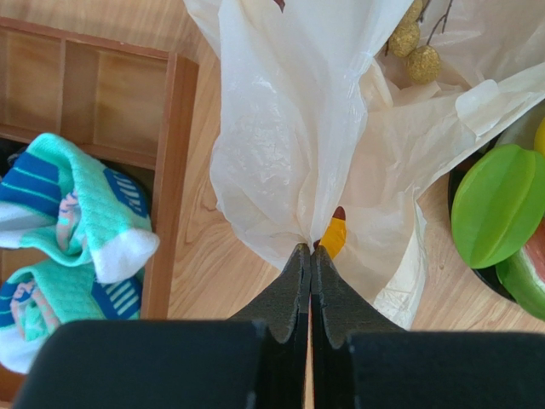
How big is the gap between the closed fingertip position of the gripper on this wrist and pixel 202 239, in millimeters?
229

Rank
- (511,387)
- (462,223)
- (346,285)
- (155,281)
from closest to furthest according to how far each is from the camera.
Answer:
(511,387) < (346,285) < (462,223) < (155,281)

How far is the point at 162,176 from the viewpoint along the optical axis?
305 millimetres

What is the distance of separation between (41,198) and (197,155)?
4.86 inches

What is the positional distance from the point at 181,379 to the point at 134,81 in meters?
0.349

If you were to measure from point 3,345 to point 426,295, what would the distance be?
0.357m

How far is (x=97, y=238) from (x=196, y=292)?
0.142 meters

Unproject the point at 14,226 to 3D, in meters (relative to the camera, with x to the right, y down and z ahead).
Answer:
(-0.181, 0.015, 0.279)

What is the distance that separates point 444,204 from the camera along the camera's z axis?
31.9 cm

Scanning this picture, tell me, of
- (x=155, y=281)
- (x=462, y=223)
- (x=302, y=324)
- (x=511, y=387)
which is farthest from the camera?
(x=155, y=281)

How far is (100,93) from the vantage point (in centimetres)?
34.6

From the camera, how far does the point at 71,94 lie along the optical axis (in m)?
0.316

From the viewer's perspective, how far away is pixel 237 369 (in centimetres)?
3.2

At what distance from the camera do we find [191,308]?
1.236 ft

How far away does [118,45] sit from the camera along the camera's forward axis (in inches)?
11.39

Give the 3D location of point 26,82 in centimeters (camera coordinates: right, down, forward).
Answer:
(-21.8, -11.0, 35.5)

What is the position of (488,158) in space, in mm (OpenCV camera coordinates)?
(157, -33, 251)

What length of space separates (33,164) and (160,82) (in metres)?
0.119

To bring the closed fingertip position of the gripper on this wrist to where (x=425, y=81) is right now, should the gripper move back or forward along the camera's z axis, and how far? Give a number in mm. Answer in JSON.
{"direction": "forward", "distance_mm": 131}

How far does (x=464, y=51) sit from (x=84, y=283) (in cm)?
35.7

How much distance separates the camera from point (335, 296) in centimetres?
9.1

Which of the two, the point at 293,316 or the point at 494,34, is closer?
the point at 293,316

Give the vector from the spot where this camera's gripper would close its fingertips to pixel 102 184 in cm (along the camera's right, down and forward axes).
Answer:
(-13.3, -3.3, 12.1)

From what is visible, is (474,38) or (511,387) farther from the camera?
(474,38)

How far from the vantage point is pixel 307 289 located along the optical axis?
10.0 centimetres

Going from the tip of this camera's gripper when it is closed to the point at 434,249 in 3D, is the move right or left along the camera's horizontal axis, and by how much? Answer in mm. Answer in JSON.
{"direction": "right", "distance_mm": 136}
